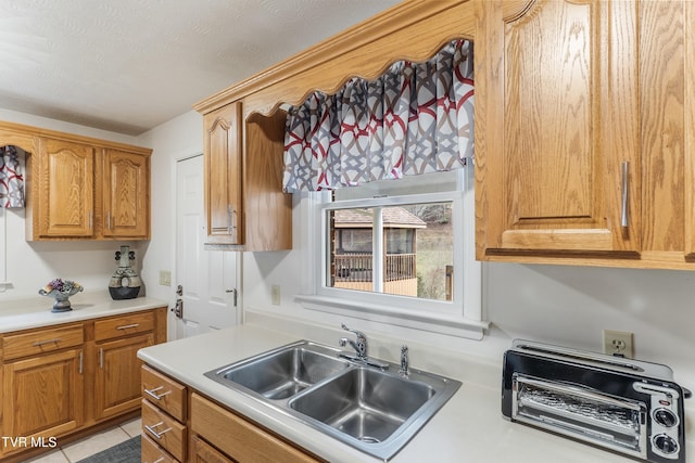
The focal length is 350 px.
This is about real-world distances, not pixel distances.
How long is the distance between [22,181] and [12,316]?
98 centimetres

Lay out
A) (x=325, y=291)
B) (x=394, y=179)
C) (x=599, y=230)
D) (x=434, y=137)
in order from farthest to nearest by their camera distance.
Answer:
(x=325, y=291)
(x=394, y=179)
(x=434, y=137)
(x=599, y=230)

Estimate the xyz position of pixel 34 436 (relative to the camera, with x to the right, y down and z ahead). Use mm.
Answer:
(-1989, 1303, 2225)

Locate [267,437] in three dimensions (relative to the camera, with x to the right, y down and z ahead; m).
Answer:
(-0.25, 0.65, 1.11)

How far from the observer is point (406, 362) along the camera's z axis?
1404 millimetres

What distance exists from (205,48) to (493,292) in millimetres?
1761

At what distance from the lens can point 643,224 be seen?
0.77m

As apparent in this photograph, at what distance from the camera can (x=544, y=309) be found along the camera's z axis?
3.92ft

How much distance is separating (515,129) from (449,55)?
513 mm

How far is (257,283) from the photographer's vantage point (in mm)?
2189

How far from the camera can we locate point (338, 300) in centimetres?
178

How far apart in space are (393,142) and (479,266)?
596 mm

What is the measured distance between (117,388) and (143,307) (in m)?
0.60

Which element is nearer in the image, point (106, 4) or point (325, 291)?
point (106, 4)

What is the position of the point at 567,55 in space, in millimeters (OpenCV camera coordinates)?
(537, -429, 855)

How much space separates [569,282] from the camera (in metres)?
1.15

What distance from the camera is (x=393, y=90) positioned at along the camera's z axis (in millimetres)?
1449

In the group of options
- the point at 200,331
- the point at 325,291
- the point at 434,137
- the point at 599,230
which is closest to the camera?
the point at 599,230

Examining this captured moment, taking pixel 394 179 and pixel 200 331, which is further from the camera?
pixel 200 331

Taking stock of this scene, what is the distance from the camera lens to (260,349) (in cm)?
171

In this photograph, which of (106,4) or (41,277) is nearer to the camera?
(106,4)

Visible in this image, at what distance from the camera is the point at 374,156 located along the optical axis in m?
1.51

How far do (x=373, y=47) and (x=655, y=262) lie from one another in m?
1.05
